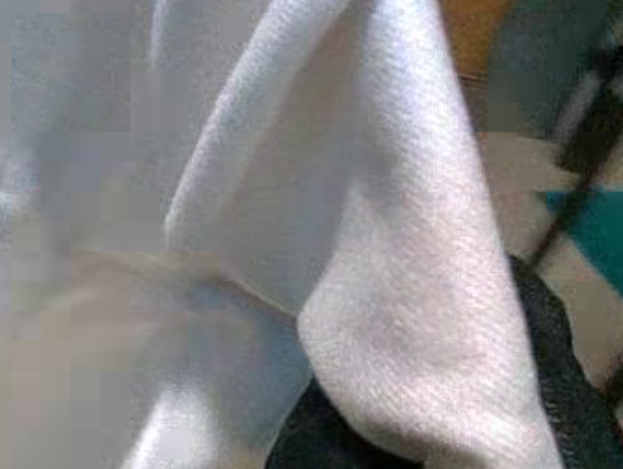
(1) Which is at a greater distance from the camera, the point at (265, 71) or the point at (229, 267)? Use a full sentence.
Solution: Between the point at (265, 71) and the point at (229, 267), the one lying at greater depth is the point at (229, 267).
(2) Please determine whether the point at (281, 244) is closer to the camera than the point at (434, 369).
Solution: no
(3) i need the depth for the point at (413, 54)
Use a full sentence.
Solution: The distance from the camera to the point at (413, 54) is 2.4 inches.
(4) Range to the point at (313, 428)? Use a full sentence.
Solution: In camera coordinates, the point at (313, 428) has a depth of 2.6 inches.
